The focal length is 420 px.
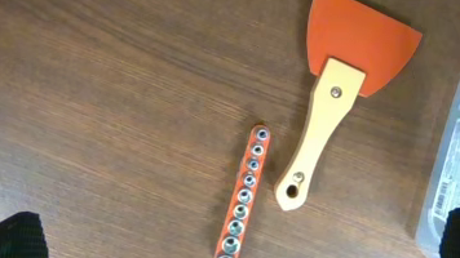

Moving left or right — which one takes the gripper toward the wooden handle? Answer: right
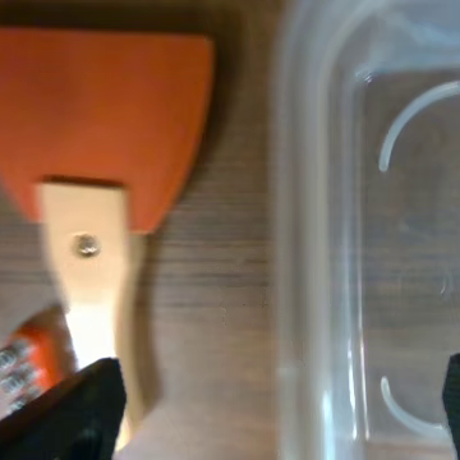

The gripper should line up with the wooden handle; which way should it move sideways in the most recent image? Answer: left
